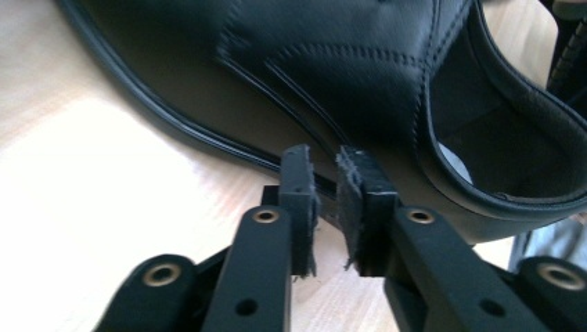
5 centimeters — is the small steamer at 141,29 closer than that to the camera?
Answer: I can't find the small steamer in this picture.
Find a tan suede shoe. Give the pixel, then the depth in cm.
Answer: No tan suede shoe in view, so I can't say.
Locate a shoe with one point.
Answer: 360,76
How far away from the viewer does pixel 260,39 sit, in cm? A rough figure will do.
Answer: I'd estimate 11 centimeters.
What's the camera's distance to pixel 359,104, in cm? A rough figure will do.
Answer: It's roughly 10 centimeters from the lens.
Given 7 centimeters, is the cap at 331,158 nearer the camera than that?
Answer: No cap in view, so I can't say.
